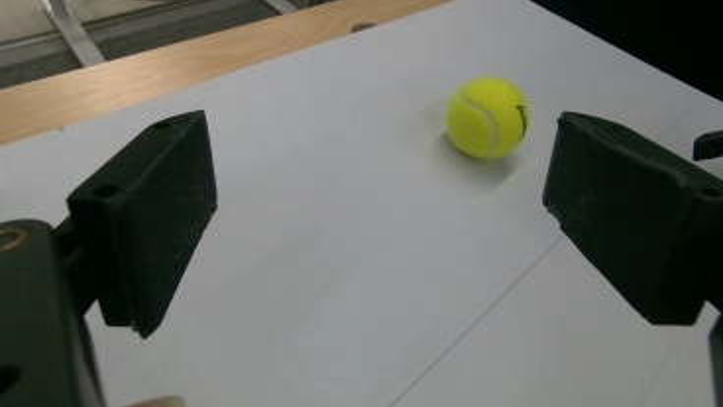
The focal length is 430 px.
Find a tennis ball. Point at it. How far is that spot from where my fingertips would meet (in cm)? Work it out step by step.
Where the fingertips would meet: at (372, 154), depth ≈ 10.8 cm
Tennis ball: at (488, 113), depth ≈ 32.5 cm
Ahead = object depth − fingertip depth = 32.5 − 10.8 = 21.7 cm
Right of the fingertips ≈ 9.8 cm
Down from the fingertips ≈ -4.1 cm
Straight-line distance = √(ahead² + right² + down²) = √(21.7² + 9.8² + (-4.1)²) = 24.2 cm
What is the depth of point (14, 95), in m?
0.376
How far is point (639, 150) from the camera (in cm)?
7.9
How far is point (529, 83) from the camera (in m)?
0.466
